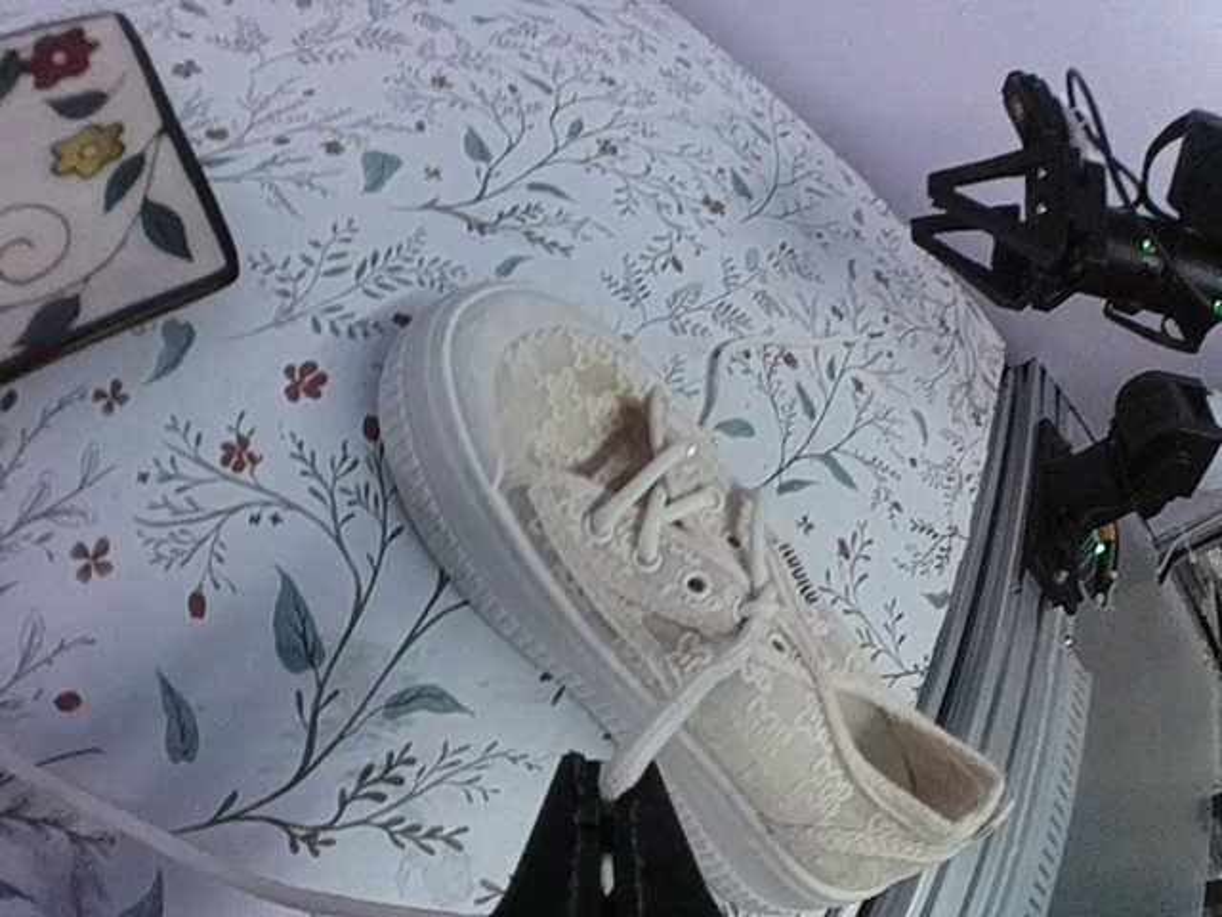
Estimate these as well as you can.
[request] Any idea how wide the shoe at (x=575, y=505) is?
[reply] about 78 mm
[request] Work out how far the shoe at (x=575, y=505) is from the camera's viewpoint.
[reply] about 175 mm
